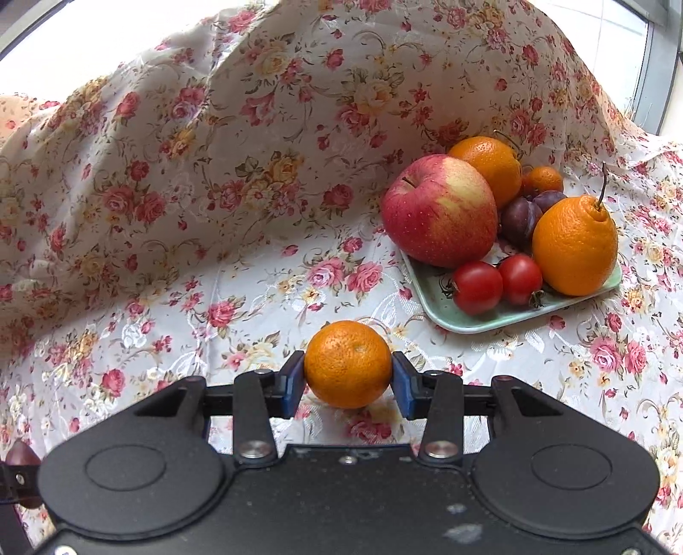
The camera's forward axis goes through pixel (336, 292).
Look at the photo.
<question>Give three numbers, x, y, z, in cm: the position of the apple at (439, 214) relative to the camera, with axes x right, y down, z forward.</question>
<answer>(5.0, -3.6, 17.3)</answer>
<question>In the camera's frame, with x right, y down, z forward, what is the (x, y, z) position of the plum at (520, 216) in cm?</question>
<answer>(13.0, -4.8, 21.7)</answer>
